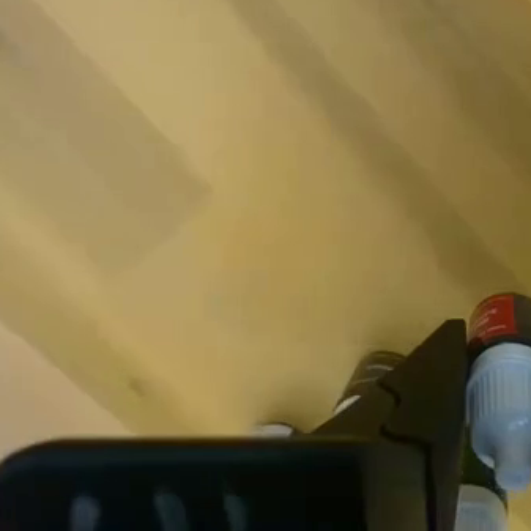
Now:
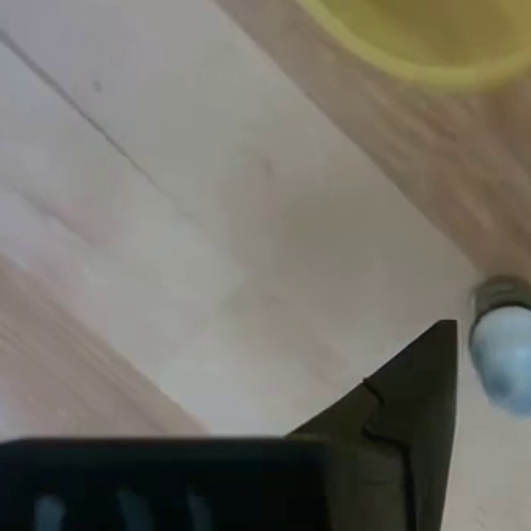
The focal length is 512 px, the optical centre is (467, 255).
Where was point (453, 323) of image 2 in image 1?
on the gripper
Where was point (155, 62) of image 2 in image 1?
out of view
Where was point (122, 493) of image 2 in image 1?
on the gripper
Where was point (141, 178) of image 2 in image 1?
out of view
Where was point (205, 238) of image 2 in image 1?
out of view
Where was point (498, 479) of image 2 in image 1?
out of view
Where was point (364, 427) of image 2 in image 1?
on the gripper
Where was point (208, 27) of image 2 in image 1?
out of view
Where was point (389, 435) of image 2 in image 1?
on the gripper
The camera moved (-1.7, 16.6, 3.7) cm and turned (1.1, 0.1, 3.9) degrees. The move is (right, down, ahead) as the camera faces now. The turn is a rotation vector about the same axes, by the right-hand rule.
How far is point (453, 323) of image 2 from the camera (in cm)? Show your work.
In image 1: it moves with the camera, so can't triangulate
Depth ≈ 10.4 cm
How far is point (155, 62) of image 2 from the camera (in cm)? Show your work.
In image 1: out of view, so can't triangulate
Depth ≈ 12.0 cm
